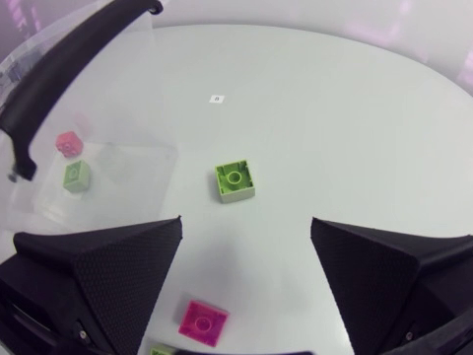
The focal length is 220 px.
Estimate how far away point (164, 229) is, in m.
0.088
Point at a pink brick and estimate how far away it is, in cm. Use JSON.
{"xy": [204, 319], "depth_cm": 14.5}
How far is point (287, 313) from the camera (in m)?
0.159
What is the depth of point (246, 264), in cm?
18.5
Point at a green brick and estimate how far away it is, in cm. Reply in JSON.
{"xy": [235, 182], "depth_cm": 21.5}
